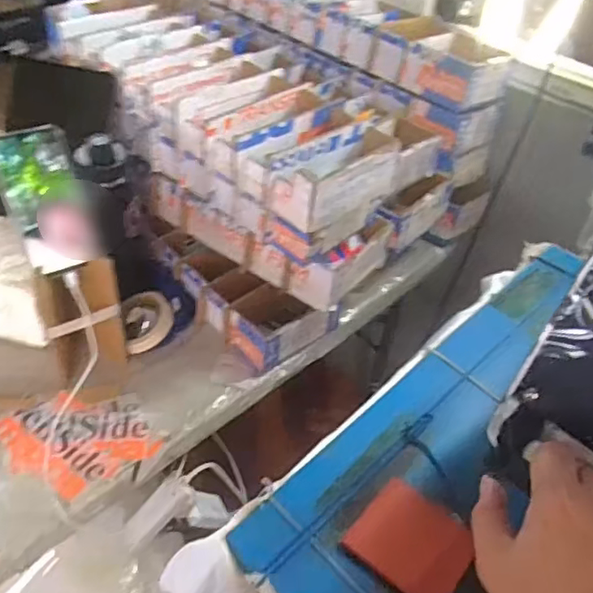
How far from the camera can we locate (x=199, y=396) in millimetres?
825

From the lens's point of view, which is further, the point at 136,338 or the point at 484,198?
the point at 484,198

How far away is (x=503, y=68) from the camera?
1029mm

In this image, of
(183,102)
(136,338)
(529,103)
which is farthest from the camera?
(529,103)

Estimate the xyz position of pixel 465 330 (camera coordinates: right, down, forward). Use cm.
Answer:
(20.8, 4.1, 73.8)

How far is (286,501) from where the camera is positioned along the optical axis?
21.00 inches

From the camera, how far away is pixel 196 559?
23.13 inches

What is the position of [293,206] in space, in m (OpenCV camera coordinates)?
(-0.003, -0.105, 0.705)

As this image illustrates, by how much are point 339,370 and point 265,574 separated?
49.03 inches

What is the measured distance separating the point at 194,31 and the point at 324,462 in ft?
2.36

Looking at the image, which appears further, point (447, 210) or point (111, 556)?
point (447, 210)

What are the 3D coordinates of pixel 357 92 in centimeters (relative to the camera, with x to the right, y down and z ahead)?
(10.7, -35.8, 105.0)

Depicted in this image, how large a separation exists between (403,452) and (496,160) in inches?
27.87

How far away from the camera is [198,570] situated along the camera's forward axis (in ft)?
1.91

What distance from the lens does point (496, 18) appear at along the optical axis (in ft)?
4.07

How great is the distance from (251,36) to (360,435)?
880 mm

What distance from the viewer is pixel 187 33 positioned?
0.96 metres

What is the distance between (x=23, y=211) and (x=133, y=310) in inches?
9.15

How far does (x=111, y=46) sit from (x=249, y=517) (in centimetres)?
73.1

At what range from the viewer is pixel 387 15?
114.0cm

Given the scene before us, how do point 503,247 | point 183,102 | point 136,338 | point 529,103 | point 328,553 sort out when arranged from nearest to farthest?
point 328,553, point 183,102, point 136,338, point 529,103, point 503,247

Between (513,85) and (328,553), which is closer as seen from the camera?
(328,553)

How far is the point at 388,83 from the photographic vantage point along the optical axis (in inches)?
40.50
